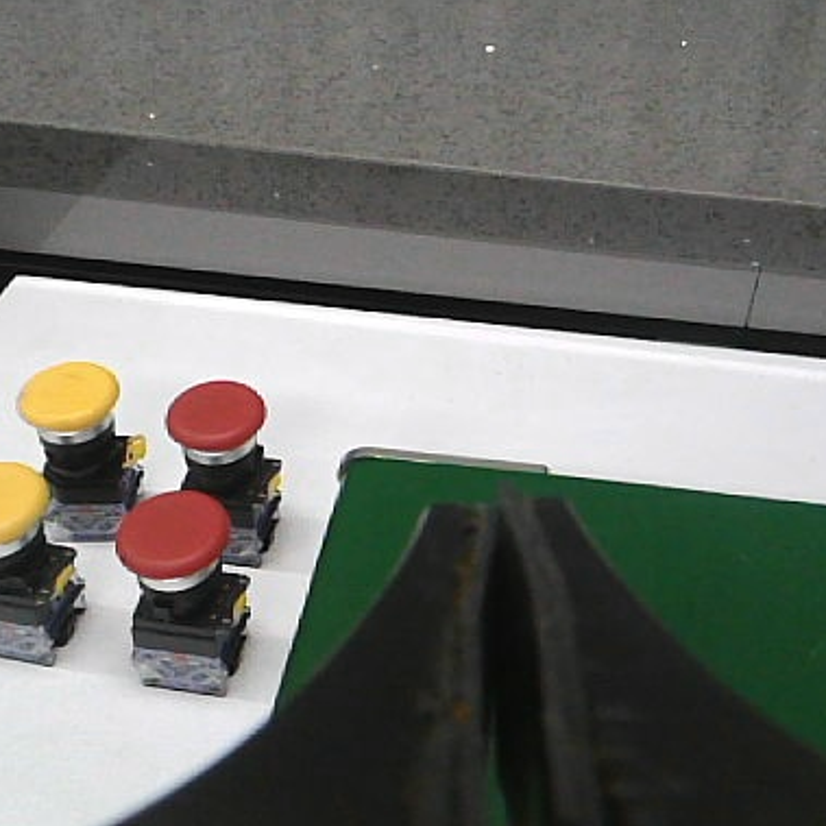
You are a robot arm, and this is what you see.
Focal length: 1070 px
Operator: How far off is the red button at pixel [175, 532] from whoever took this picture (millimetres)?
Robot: 368mm
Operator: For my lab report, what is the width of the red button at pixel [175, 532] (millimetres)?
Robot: 37mm
